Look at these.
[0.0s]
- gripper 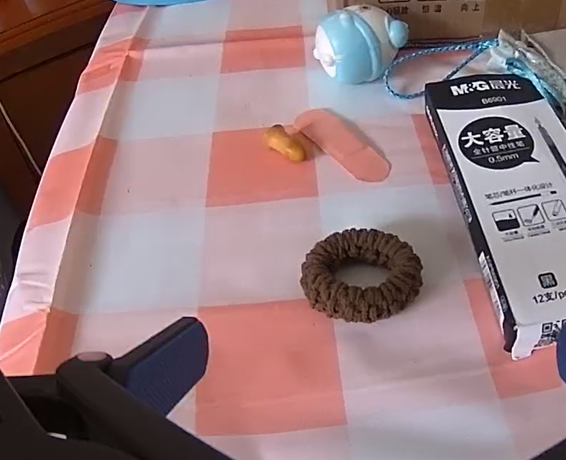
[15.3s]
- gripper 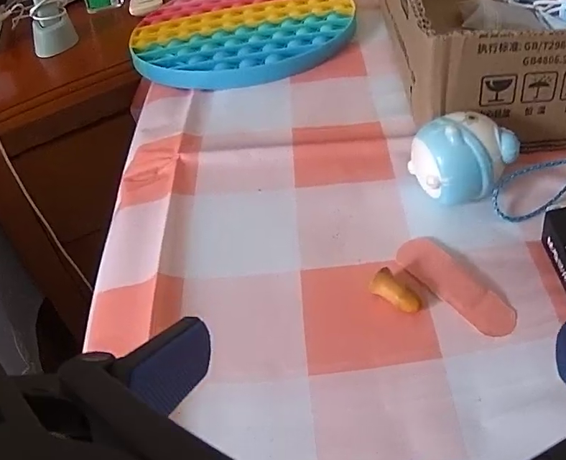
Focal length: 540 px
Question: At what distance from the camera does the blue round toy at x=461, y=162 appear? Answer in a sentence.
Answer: The z-distance from the camera to the blue round toy at x=461, y=162 is 0.240 m.

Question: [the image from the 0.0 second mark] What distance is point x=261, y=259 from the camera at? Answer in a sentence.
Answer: Point x=261, y=259 has a depth from the camera of 0.236 m.

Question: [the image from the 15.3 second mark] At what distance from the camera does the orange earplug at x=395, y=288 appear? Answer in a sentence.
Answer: The orange earplug at x=395, y=288 sits 0.226 m from the camera.

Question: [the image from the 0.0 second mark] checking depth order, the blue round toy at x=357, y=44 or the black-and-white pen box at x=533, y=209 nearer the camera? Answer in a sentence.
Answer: Of the blue round toy at x=357, y=44 and the black-and-white pen box at x=533, y=209, the one in front from the camera's view is the black-and-white pen box.

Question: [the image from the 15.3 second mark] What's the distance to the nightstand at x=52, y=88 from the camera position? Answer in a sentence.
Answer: From the lens, the nightstand at x=52, y=88 is about 0.536 m away.

